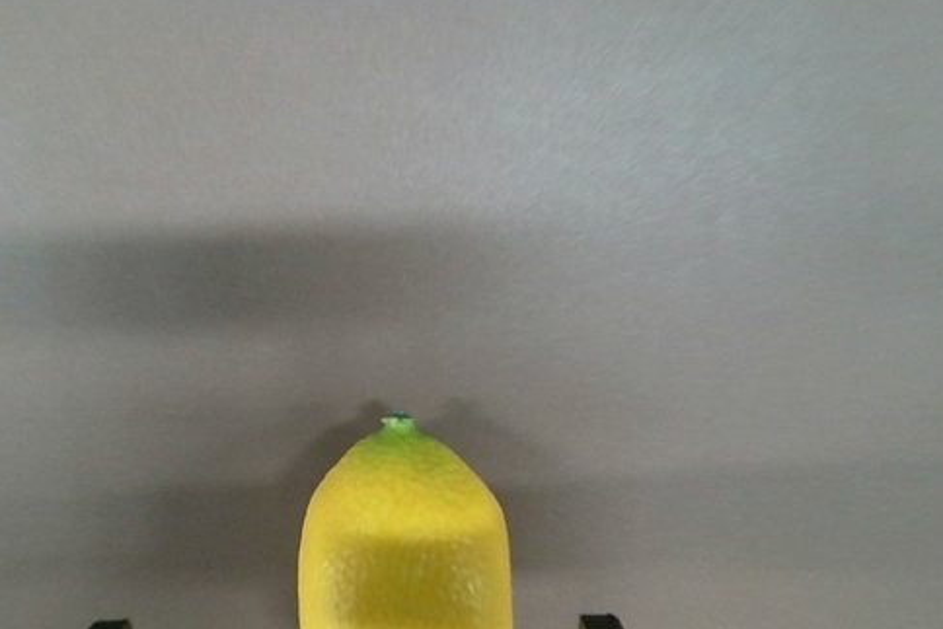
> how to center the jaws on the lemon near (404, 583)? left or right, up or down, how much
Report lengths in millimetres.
right: 10 millimetres and up: 0 millimetres
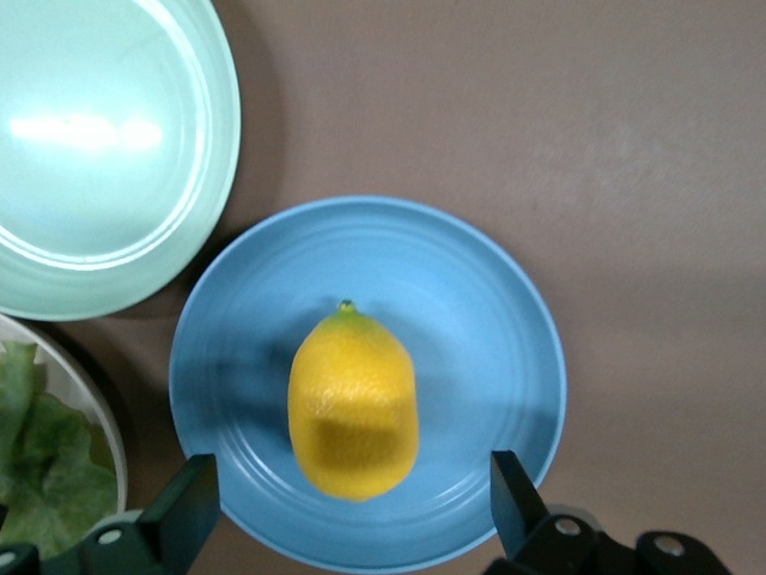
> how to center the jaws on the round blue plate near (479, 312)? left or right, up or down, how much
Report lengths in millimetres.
right: 59 millimetres and up: 40 millimetres
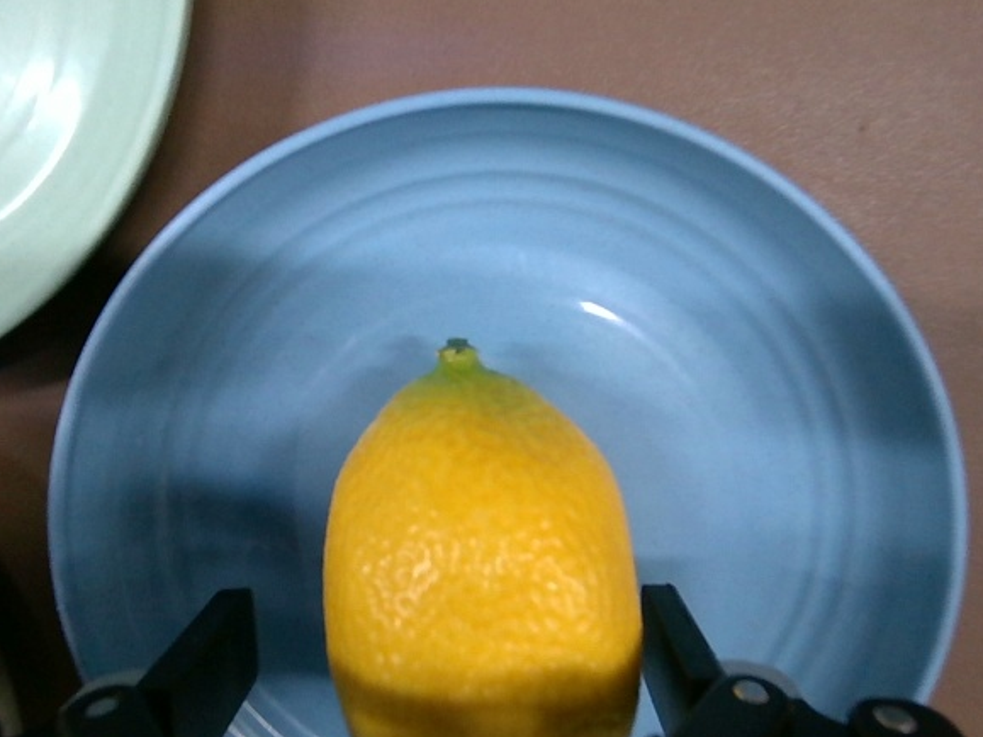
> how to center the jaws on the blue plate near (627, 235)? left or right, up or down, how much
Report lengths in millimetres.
right: 40 millimetres and up: 88 millimetres
